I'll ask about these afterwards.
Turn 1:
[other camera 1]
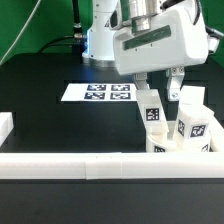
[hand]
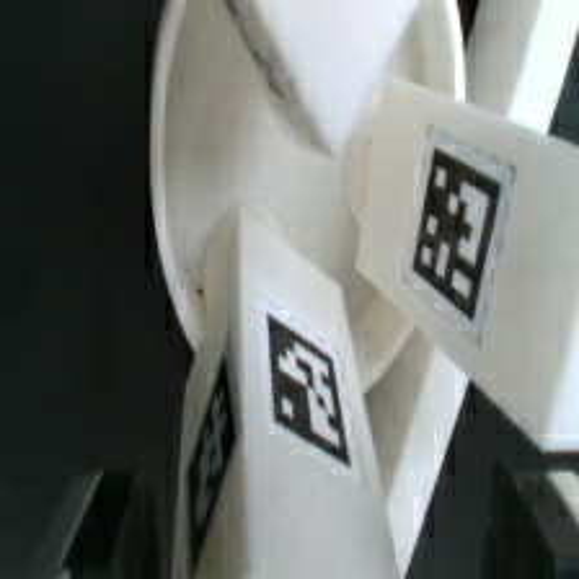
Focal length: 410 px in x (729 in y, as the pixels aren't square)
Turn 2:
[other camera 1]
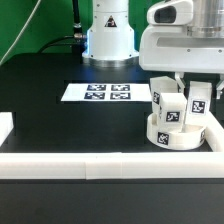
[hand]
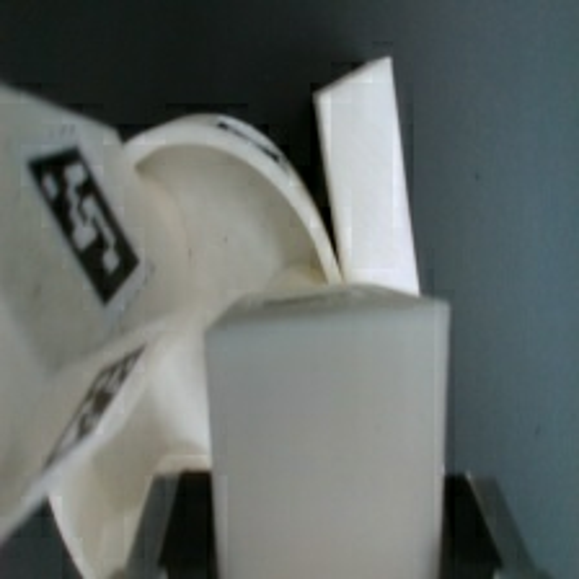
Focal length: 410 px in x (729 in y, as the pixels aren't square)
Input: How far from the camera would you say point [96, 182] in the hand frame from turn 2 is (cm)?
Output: Roughly 9.4 centimetres
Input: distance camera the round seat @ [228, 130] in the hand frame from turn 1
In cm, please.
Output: Roughly 13.4 centimetres
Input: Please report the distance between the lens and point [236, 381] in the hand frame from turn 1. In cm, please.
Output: Roughly 8.4 centimetres
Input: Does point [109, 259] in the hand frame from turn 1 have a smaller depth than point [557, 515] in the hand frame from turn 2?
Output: Yes
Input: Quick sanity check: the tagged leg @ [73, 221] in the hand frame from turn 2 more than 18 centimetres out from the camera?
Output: No
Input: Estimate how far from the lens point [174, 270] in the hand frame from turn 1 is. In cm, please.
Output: Roughly 11.8 centimetres
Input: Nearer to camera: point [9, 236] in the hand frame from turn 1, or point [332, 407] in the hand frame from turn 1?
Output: Point [332, 407] in the hand frame from turn 1
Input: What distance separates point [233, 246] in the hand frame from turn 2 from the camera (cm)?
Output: Roughly 14.3 centimetres
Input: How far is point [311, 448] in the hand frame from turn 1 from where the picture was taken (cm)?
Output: Roughly 8.5 centimetres
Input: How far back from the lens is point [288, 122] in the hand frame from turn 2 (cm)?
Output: Roughly 14.4 centimetres
